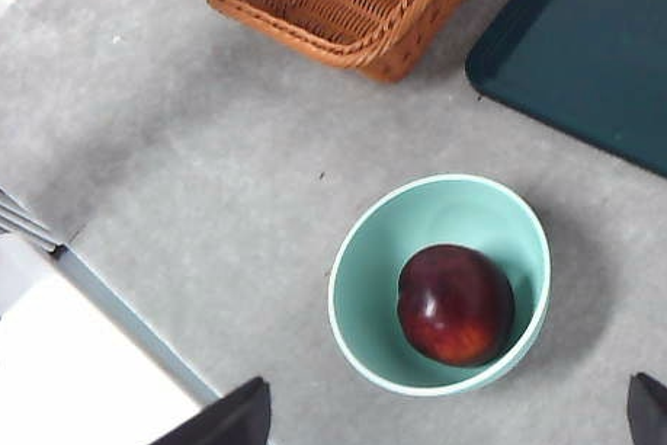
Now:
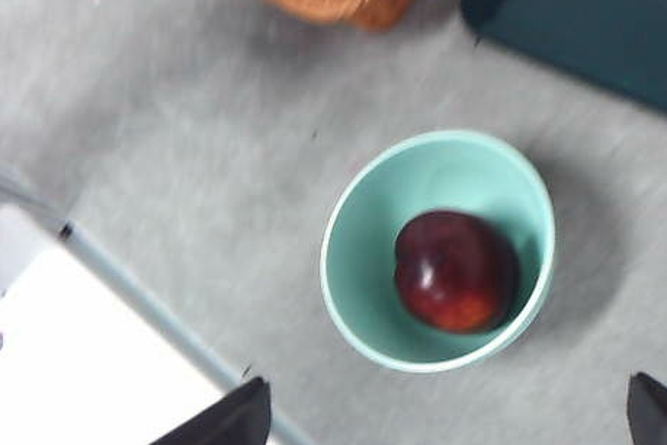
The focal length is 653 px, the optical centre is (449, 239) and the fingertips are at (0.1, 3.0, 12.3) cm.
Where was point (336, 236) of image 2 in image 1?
[344, 265]
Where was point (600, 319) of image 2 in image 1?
[589, 355]
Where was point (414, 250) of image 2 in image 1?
[419, 281]
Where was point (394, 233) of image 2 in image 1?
[398, 266]
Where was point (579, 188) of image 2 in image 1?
[571, 233]
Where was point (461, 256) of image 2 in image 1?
[463, 288]
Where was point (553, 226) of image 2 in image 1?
[548, 265]
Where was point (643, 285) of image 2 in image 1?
[628, 325]
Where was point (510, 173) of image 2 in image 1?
[510, 214]
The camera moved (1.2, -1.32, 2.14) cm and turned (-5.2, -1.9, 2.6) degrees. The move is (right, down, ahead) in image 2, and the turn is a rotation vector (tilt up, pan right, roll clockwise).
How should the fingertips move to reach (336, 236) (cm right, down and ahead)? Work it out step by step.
Match in image 1: (344, 265)
Lens distortion: small
Corrected for the turn = (344, 265) rotated by (5.2, 1.9, -2.6) degrees = (366, 210)
Parallax in x = 366 - 336 = 30 px
Pixels from centre = 366 - 449 = -83 px
Depth = (focal length × move right - pixels from centre × move ahead) / parallax = (653 × 1.2 - (-83) × 2.14) / 30 = (783.6 - (-177.62)) / 30 = 961.22 / 30 = 32.0 cm
Right of the camera = (x - centre x) × depth / focal length = (336 - 449) × 32.0 / 653 = -5.5 cm
Down from the camera = (y - centre y) × depth / focal length = (236 - 239) × 32.0 / 653 = -0.1 cm
From the fingertips = (right, down, depth) - fingertips = (-5.5, -0.1, 32.0) - (0.1, 3.0, 12.3) = (-5.6, -3.1, 19.7) cm
Between the fingers? no
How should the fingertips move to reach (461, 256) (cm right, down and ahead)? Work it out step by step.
Match in image 1: (463, 288)
Lens distortion: small
Corrected for the turn = (463, 288) rotated by (5.2, 1.9, -2.6) degrees = (485, 228)
Parallax in y = 228 - 256 = -28 px
Pixels from centre = 228 - 239 = -11 px
Depth = (focal length × move down - pixels from centre × move ahead) / parallax = (653 × (-1.32) - (-11) × 2.14) / (-28) = (-861.96 - (-23.54)) / (-28) = -838.42 / (-28) = 29.9 cm
Right of the camera = (x - centre x) × depth / focal length = (461 - 449) × 29.9 / 653 = 0.5 cm
Down from the camera = (y - centre y) × depth / focal length = (256 - 239) × 29.9 / 653 = 0.8 cm
From the fingertips = (right, down, depth) - fingertips = (0.5, 0.8, 29.9) - (0.1, 3.0, 12.3) = (0.4, -2.2, 17.6) cm
Between the fingers? no
